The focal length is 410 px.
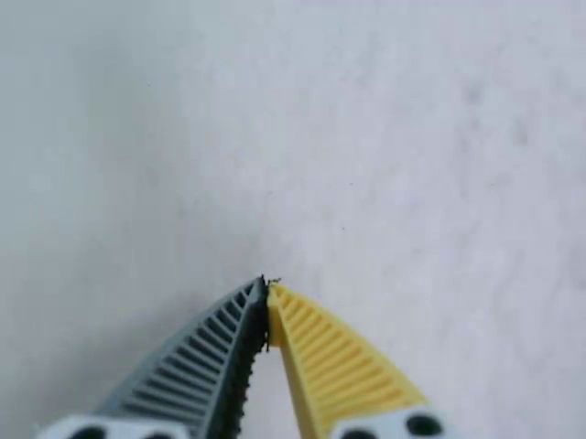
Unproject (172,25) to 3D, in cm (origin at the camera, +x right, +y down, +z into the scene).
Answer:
(-5.5, -8.8, 18.6)

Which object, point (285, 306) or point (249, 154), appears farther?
point (249, 154)

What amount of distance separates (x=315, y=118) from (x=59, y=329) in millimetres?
128

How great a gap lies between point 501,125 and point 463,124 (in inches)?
0.59

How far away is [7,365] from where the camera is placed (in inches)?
5.93

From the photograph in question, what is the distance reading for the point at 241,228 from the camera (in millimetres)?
160

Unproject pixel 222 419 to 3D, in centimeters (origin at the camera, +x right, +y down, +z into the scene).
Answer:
(-1.4, 3.8, 8.0)

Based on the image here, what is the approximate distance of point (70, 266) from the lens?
159 millimetres

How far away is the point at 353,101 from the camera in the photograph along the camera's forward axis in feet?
0.57

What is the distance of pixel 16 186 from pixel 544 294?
209 mm

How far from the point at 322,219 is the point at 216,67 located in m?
0.08

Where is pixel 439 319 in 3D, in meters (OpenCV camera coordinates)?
(0.052, 0.036, 0.149)

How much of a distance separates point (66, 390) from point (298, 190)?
0.366 ft

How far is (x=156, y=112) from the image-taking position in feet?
0.57

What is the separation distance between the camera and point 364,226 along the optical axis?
15.9 cm

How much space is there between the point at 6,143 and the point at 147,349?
10.7cm

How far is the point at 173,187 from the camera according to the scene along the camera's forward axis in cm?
16.6

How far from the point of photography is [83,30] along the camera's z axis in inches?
7.36

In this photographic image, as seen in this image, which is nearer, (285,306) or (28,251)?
(285,306)

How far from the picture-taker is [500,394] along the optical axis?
0.14 m
